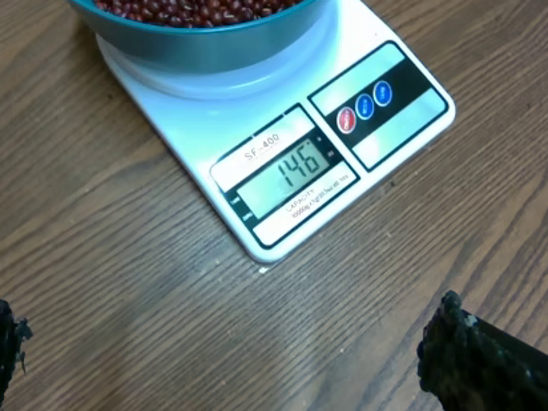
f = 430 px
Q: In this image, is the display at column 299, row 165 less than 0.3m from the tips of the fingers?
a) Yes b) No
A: a)
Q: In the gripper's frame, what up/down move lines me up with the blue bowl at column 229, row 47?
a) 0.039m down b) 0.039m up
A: b)
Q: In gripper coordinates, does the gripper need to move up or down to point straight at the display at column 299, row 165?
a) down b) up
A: a)
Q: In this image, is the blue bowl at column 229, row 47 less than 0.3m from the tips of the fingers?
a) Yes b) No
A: a)
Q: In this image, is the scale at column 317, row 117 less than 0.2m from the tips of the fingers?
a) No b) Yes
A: b)
